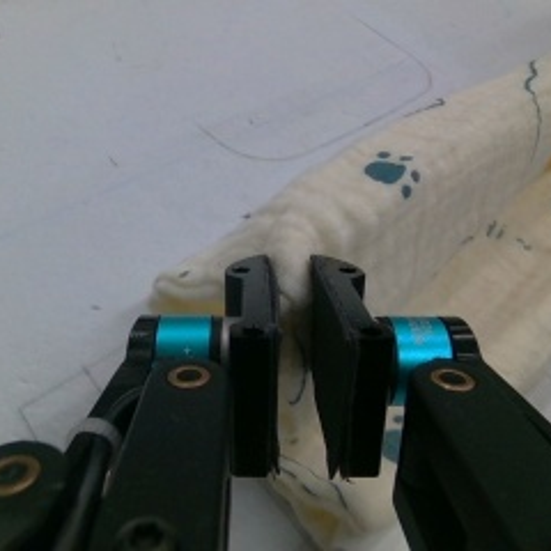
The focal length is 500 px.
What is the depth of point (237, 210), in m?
0.19
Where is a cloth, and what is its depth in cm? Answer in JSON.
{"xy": [497, 205], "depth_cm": 18.8}
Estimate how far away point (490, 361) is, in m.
0.16
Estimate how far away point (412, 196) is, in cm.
14.9
